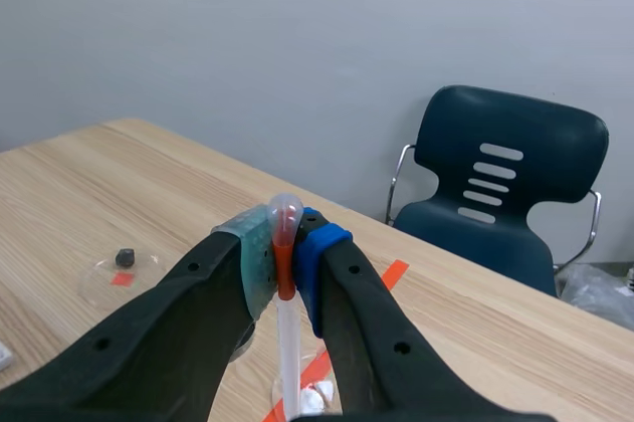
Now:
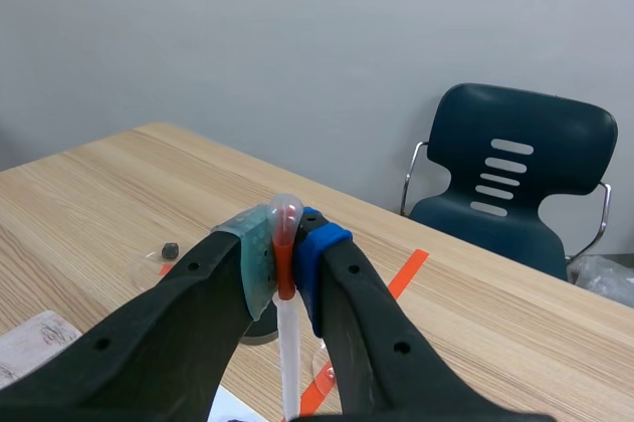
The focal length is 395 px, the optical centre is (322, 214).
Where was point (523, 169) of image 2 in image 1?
[513, 175]
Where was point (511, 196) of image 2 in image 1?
[500, 202]
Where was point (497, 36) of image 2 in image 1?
[488, 37]
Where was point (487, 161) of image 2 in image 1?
[476, 166]
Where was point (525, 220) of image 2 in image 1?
[514, 228]
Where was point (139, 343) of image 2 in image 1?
on the gripper
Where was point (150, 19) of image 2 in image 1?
[125, 9]
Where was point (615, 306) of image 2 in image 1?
[606, 326]
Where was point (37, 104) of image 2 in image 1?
[5, 96]
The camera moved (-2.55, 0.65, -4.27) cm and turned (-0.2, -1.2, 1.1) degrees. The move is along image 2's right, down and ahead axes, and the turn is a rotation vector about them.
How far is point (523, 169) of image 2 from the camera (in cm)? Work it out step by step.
Match in image 1: (513, 175)
Lens distortion: small
Without the rotation = (513, 175) rotated by (0.2, 1.2, -1.1) degrees = (523, 169)
Shift in x = 523 - 523 = 0 px, too small to triangulate
Estimated depth ≈ 108.5 cm
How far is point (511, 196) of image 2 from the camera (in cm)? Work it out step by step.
Match in image 1: (500, 202)
Lens distortion: small
Without the rotation = (500, 202) rotated by (0.2, 1.2, -1.1) degrees = (510, 197)
Shift in x = 510 - 511 = -1 px, too small to triangulate
Estimated depth ≈ 116.3 cm
